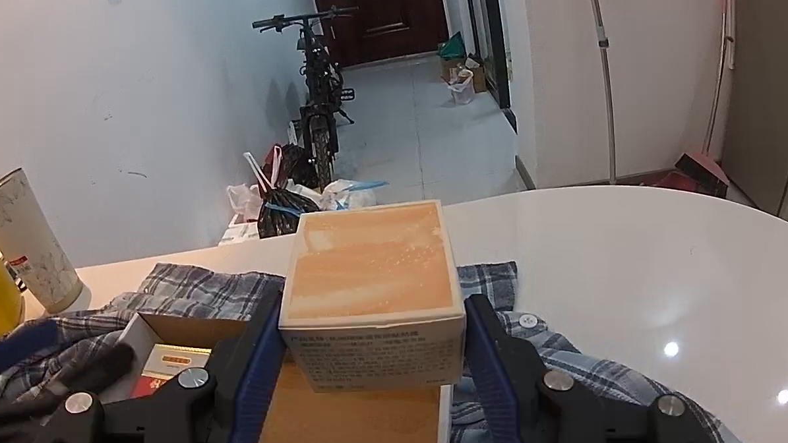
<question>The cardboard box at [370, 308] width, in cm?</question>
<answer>4.9 cm</answer>
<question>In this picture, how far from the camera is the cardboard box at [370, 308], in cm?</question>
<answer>10.4 cm</answer>
